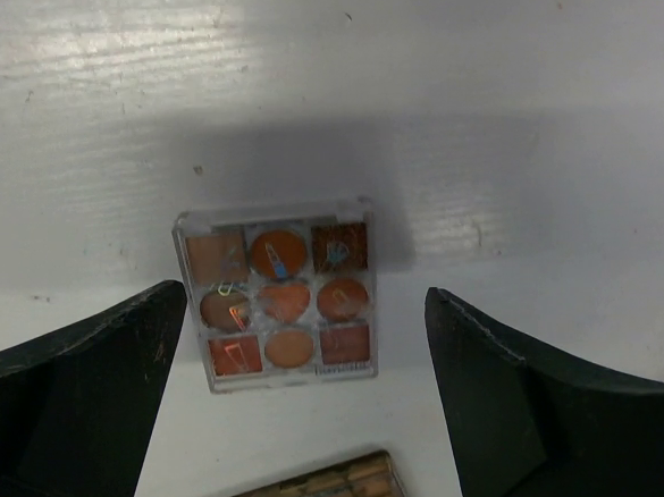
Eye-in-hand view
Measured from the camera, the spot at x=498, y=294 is 0.173 m away.
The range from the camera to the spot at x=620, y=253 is 0.169 m.
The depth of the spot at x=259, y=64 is 0.130 m.
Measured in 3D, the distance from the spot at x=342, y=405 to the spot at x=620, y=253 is 0.125 m.
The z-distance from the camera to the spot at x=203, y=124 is 0.136 m.
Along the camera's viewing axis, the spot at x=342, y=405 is 0.191 m out.
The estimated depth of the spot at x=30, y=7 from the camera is 0.118 m.
